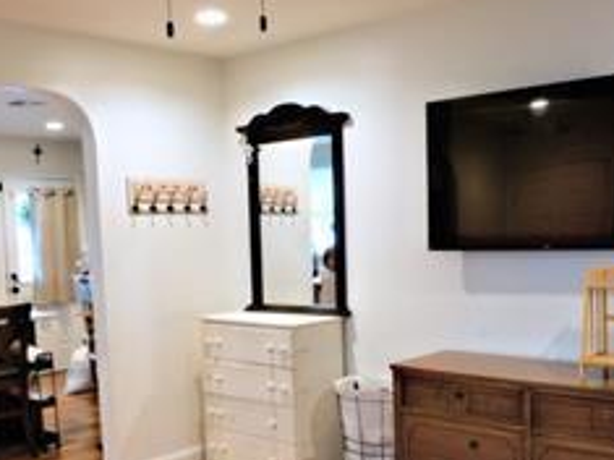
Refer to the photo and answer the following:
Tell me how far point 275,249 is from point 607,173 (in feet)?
7.05

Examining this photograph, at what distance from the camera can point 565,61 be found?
3.36 m

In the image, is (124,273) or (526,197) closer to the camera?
(526,197)

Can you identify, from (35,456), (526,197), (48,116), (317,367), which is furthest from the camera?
(48,116)

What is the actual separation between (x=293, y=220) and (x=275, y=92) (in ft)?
2.59

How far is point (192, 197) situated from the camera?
4721mm

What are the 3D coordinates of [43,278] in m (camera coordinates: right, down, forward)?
(-2.74, 0.53, 7.98)

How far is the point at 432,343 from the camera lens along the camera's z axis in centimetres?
389

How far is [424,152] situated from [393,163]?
0.70 feet

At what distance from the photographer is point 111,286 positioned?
170 inches

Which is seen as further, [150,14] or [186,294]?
[186,294]

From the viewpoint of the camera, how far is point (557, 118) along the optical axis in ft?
10.7

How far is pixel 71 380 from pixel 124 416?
324 cm

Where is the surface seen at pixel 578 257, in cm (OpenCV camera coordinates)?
(125, 13, 331)

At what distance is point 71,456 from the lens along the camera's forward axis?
16.4 ft

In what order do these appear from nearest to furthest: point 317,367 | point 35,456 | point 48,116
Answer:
point 317,367 < point 35,456 < point 48,116

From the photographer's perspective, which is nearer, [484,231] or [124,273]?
[484,231]

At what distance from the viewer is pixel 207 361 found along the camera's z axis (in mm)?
4420

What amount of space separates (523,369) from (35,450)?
348cm

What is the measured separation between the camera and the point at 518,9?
3.52 meters

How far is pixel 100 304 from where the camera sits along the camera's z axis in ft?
14.2

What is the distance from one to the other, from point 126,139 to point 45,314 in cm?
406

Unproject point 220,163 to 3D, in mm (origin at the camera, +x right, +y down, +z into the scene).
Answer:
(-542, -416, 4895)
